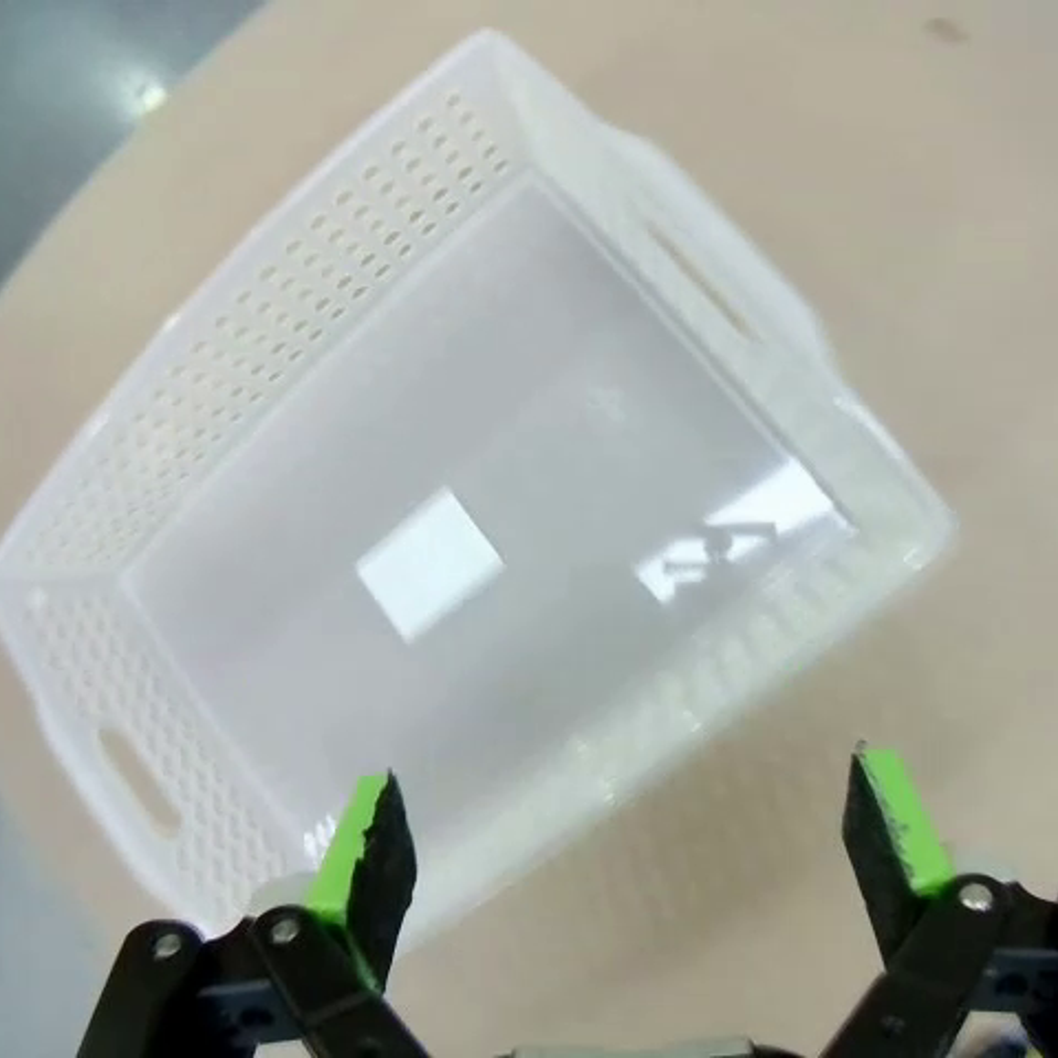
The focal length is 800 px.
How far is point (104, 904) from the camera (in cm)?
29.9
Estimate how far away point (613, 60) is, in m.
0.291
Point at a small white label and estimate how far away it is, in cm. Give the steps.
Pixel: (435, 560)
Endpoints: (379, 603), (477, 528)
Apparent size = sqrt((477 - 379)**2 + (603 - 528)**2) = 123 px
Real size ~ 4.7 cm
Depth = focal length * real size / apparent size = 800 * 4.7 / 123 = 30.6 cm
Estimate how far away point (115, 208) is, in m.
0.303
